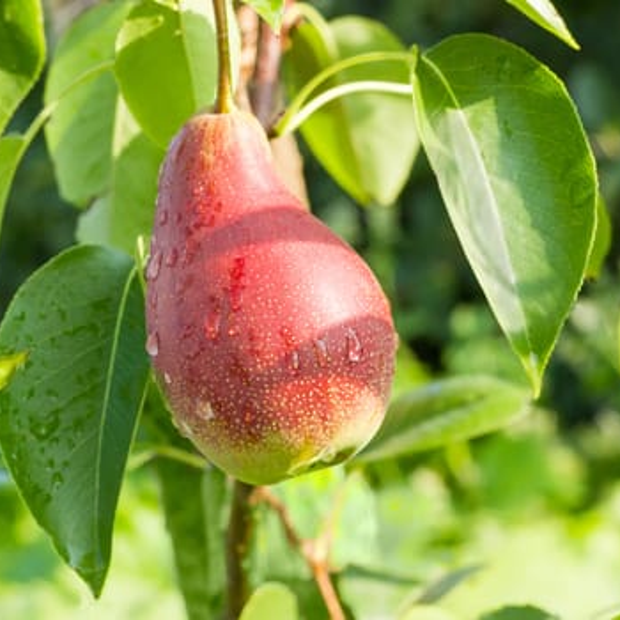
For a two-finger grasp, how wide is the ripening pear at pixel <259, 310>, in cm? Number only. 5.8
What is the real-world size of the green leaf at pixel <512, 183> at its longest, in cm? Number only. 9.2
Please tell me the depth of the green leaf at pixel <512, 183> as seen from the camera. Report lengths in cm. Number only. 59.5
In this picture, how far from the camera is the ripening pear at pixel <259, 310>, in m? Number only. 0.565
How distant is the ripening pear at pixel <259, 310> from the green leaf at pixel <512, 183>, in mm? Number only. 78
